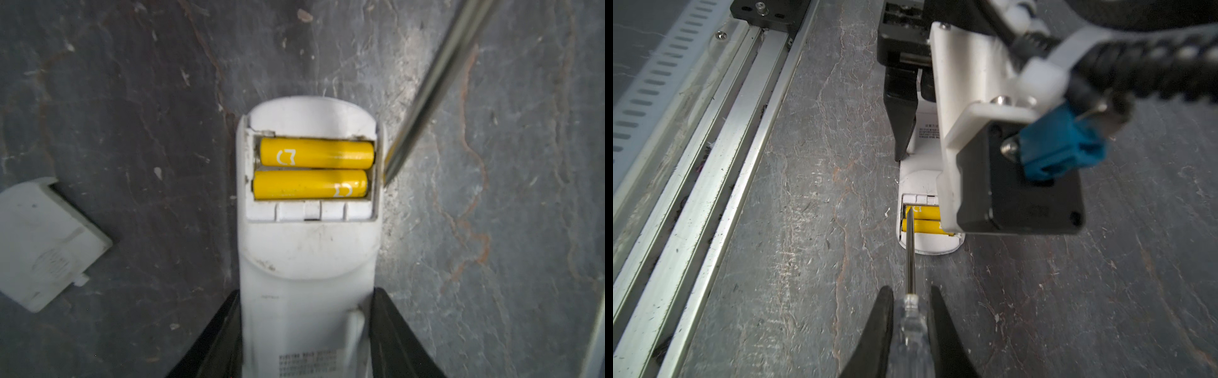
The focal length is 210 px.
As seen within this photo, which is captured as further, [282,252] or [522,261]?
[522,261]

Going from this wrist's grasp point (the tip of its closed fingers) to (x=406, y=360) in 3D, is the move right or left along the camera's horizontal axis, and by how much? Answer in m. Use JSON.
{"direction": "right", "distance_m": 0.029}

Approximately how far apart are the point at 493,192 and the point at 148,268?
166mm

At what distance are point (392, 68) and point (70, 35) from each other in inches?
5.26

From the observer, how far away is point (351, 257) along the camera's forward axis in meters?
0.081

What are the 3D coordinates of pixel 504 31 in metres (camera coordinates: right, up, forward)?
(0.084, 0.060, 0.089)

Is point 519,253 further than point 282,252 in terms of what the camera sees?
Yes

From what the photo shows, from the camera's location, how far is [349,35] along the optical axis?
0.289 feet

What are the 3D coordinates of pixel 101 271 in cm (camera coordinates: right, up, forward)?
(-9.7, -3.9, 10.0)

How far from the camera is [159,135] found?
0.302 ft

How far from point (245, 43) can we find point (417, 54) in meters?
0.073

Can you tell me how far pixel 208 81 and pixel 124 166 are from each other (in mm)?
52

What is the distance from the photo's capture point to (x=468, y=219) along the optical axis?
0.100 meters

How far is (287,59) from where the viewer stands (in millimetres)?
89

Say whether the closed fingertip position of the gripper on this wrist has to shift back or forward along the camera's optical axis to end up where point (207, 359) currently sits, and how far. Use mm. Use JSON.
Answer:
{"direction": "back", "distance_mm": 35}

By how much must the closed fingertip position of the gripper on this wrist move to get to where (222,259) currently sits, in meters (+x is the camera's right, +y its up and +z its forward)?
(-0.039, 0.017, 0.006)

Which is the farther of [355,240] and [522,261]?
[522,261]

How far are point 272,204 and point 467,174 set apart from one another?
89 mm

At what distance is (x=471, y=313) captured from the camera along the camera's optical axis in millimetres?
107

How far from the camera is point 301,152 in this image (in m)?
0.076

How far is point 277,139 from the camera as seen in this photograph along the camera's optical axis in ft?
0.249

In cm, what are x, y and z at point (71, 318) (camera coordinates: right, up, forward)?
(-11.4, -6.2, 10.3)

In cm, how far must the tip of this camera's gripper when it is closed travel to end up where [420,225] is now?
6.3

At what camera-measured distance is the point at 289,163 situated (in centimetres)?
7.6

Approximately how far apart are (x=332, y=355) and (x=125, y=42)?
148 millimetres
